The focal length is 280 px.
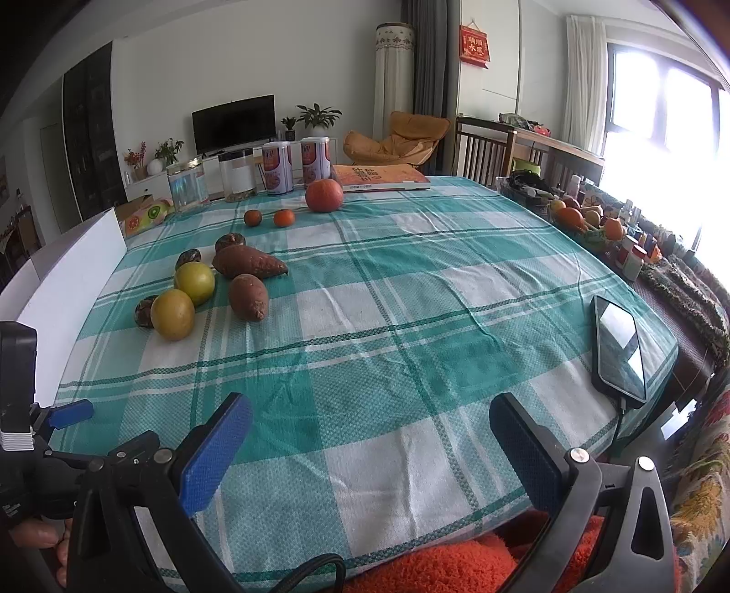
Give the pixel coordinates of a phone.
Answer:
(621, 347)

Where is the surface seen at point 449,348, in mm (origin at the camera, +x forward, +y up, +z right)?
(236, -30, 69)

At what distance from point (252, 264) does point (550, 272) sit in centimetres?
39.4

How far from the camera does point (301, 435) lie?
17.4 centimetres

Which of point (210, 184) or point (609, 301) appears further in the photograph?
point (210, 184)

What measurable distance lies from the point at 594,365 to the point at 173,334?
410 millimetres

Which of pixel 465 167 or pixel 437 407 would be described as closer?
pixel 437 407

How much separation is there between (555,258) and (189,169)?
73.5 cm

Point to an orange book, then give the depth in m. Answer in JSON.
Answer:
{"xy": [381, 177], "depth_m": 0.586}

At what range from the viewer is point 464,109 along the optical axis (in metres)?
1.908

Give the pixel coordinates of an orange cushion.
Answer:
(447,566)

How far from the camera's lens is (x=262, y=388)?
0.658 feet

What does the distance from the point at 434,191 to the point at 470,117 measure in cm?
189.0

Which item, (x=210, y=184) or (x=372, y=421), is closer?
(x=372, y=421)

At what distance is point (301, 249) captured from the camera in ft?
1.200

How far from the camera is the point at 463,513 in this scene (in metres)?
0.131

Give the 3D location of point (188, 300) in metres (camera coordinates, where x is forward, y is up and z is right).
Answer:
(0.235, 0.013, -0.178)

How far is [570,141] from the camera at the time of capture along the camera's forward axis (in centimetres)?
207.6

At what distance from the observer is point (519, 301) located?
0.941 feet

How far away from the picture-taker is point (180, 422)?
0.169 metres
